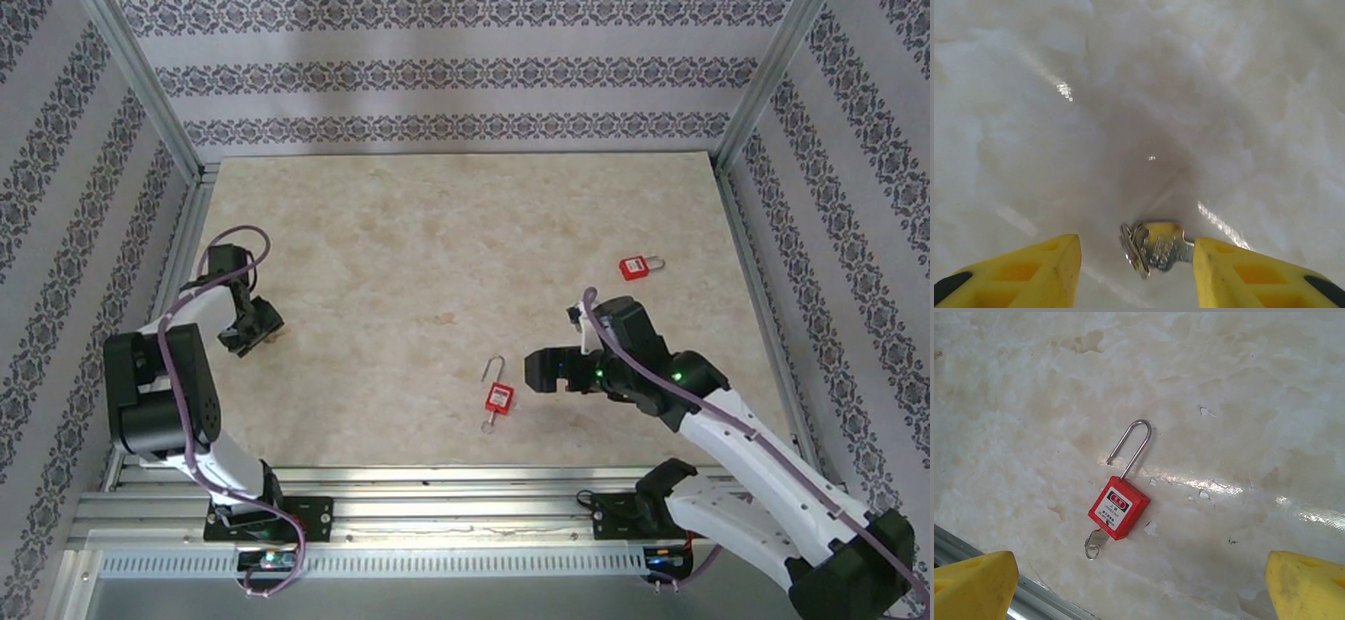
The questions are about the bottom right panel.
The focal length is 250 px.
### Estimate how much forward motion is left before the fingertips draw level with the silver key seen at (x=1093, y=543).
The approach-axis offset between the TCP and the silver key seen at (x=1093, y=543) is 0.123 m.

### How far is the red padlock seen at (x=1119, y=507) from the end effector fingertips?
The gap from the gripper tips to the red padlock seen at (x=1119, y=507) is around 0.132 m.

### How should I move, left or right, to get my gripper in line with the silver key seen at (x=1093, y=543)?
In the photo, the silver key seen at (x=1093, y=543) is found to the left of the gripper.

